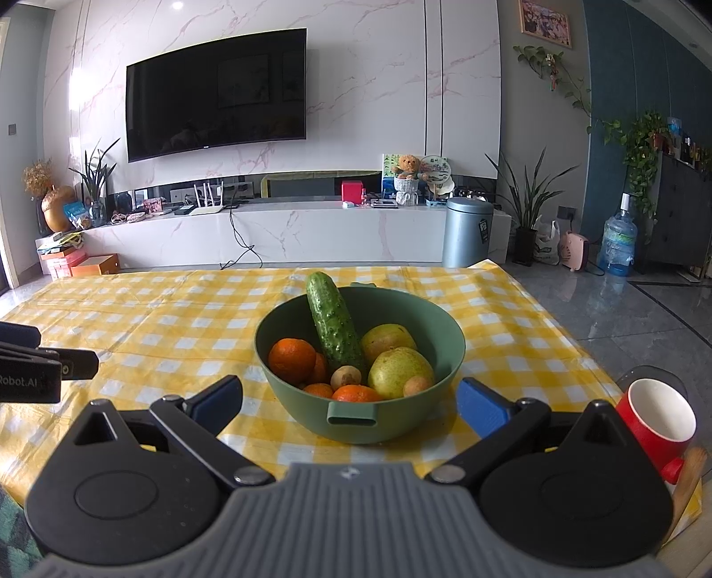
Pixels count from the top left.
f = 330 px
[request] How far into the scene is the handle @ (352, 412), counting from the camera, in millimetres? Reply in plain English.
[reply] Seen from the camera, the handle @ (352, 412) lies at a depth of 212 millimetres.
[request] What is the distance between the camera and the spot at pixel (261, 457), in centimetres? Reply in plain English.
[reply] The camera sees the spot at pixel (261, 457) at a depth of 26.2 centimetres.
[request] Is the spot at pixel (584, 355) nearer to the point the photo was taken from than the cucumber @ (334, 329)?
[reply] No
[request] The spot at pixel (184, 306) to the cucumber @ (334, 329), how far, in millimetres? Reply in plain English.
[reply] The real-world distance between the spot at pixel (184, 306) and the cucumber @ (334, 329) is approximately 327 millimetres.
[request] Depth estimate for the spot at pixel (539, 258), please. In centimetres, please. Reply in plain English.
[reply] Measured from the camera, the spot at pixel (539, 258) is 188.8 centimetres away.
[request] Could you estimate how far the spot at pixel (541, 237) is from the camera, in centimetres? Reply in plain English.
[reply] From the lens, the spot at pixel (541, 237) is about 183.2 centimetres away.
